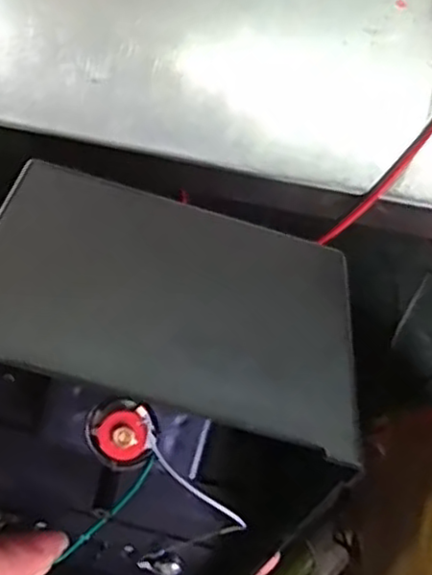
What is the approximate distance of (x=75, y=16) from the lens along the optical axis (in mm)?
784

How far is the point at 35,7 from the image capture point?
0.786 m

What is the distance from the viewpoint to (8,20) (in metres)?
0.792

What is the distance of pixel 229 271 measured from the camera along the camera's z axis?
301mm

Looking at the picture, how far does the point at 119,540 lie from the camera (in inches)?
9.12
